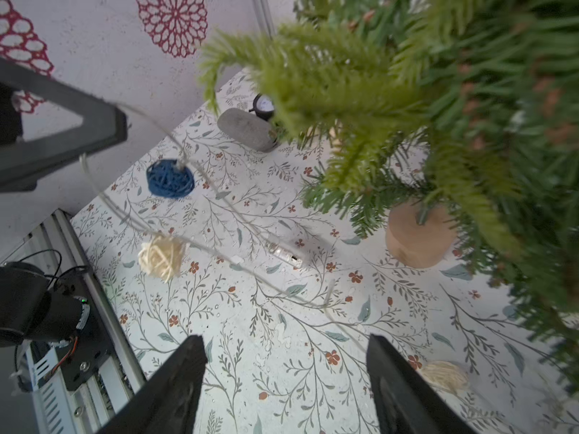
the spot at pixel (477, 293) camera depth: 0.289 m
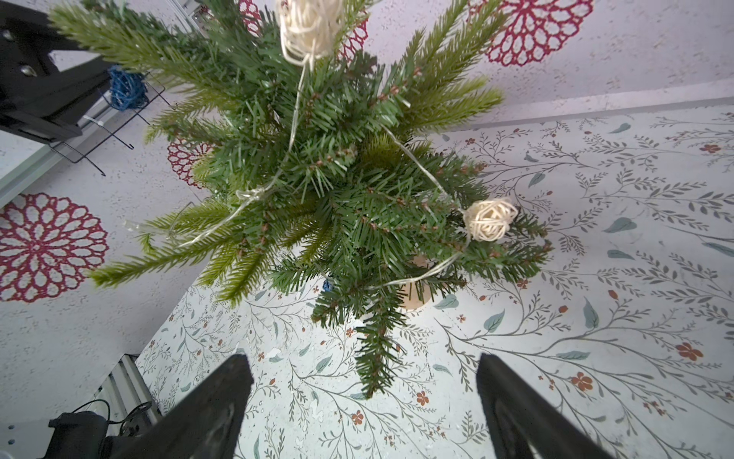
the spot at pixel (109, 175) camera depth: 0.603 m
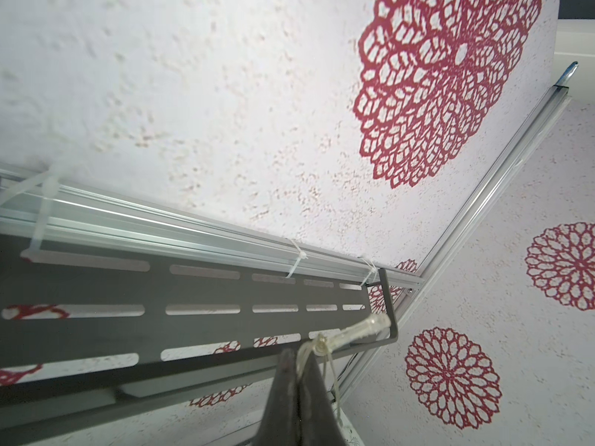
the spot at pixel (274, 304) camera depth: 0.287 m
